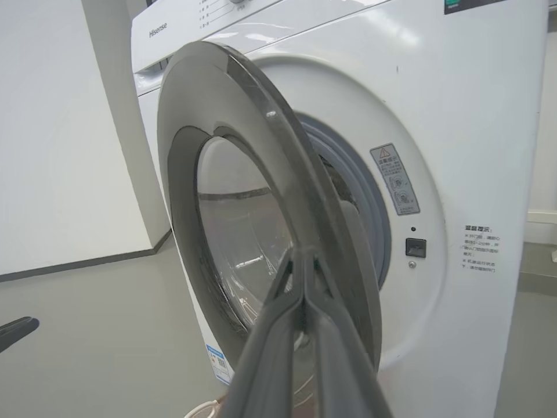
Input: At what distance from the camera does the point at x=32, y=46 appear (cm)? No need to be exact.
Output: 134
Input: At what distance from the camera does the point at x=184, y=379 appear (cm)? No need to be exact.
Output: 73
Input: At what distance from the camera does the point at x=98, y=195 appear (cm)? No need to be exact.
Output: 156
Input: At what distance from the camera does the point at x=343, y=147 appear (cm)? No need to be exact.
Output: 32
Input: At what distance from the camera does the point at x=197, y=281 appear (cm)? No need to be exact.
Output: 52
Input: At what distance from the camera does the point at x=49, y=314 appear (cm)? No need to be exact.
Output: 114
